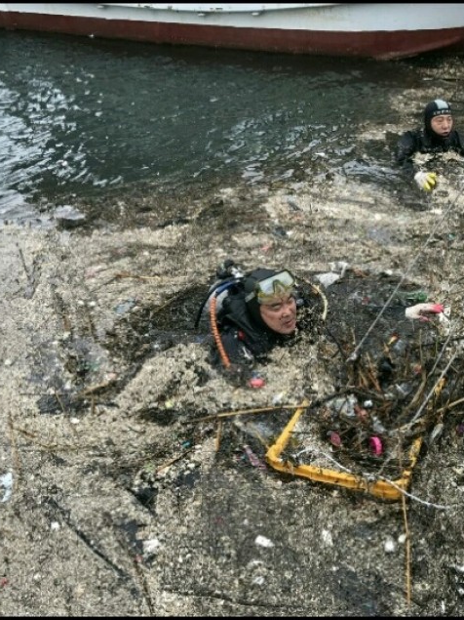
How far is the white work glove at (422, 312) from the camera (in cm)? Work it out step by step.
Edge pixels: (404, 311), (443, 311)
Actual size ≈ 33.0 cm
Size in pixels = 443 - 404 = 39 px
Focal length ≈ 570 px
Depth = focal length * actual size / size in pixels = 570 * 33.0 / 39 = 482.3 cm
